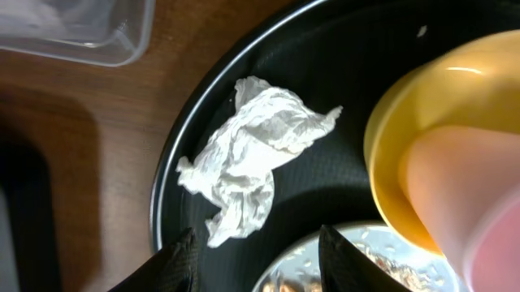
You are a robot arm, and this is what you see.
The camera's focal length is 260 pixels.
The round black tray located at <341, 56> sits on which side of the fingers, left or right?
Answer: Right
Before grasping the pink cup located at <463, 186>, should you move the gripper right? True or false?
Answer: True
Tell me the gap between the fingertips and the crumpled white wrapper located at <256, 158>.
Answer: 6.8 cm
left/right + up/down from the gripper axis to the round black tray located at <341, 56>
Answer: 5.1 cm right, then 5.1 cm up
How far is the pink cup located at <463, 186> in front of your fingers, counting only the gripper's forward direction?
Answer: 2.0 cm
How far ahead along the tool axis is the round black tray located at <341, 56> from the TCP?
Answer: 10.2 cm
